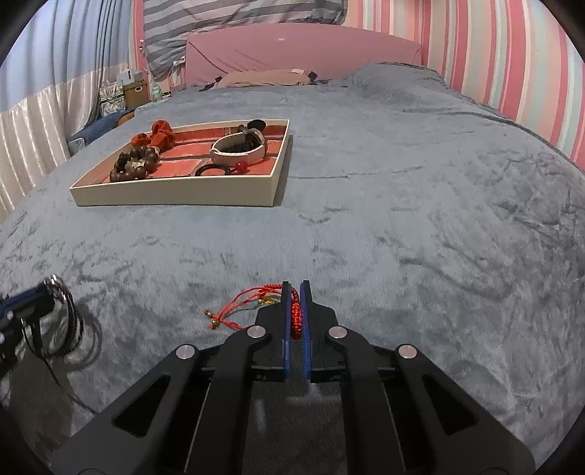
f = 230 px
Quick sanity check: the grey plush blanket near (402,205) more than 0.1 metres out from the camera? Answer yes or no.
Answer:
yes
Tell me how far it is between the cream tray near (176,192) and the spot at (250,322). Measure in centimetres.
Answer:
15.9 centimetres
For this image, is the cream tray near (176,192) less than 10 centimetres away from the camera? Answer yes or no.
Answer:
no
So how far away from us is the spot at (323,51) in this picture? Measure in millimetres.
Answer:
1316 millimetres
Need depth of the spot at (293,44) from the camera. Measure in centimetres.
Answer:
130.0 centimetres
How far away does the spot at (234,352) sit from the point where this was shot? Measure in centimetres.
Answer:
6.5 centimetres
